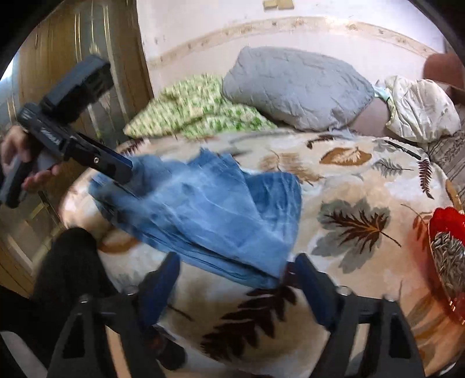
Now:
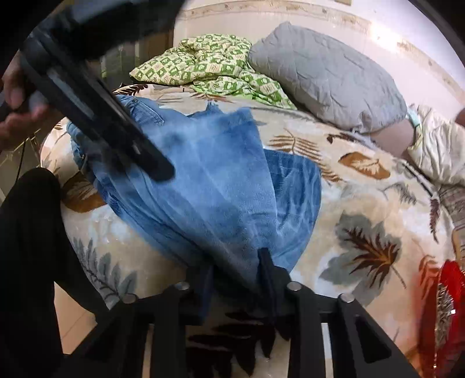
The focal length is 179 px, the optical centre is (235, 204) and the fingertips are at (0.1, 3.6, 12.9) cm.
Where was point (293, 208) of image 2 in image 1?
[281, 211]
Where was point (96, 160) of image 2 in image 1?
[128, 212]
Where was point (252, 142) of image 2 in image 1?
[237, 175]
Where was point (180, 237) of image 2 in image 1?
[207, 252]
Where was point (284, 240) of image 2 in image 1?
[279, 235]
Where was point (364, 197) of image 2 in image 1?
[339, 185]
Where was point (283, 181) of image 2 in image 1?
[270, 194]
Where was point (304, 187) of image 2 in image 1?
[286, 194]
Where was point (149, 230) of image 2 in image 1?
[181, 250]
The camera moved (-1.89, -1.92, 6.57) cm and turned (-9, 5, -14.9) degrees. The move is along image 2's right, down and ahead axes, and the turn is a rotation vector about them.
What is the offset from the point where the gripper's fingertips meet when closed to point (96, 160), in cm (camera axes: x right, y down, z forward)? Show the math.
In image 1: (128, 212)
Lens distortion: too large to triangulate
Estimated depth ~ 15.2 cm
Right of the camera ~ -15.6 cm
Down from the camera ~ -4.9 cm
From the fingertips = (right, down, depth) - fingertips = (-15.6, -4.9, 15.2) - (0.1, 3.6, 12.9) = (-15.7, -8.5, 2.3) cm
Would closing now pinch that exact spot? no
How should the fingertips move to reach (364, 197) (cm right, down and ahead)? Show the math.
In image 1: (339, 185)
Lens distortion: too large to triangulate
Estimated depth ~ 18.5 cm
Right of the camera ~ 16.6 cm
Down from the camera ~ -0.9 cm
From the fingertips = (right, down, depth) - fingertips = (16.6, -0.9, 18.5) - (0.1, 3.6, 12.9) = (16.5, -4.5, 5.6) cm
Would closing now pinch that exact spot? no
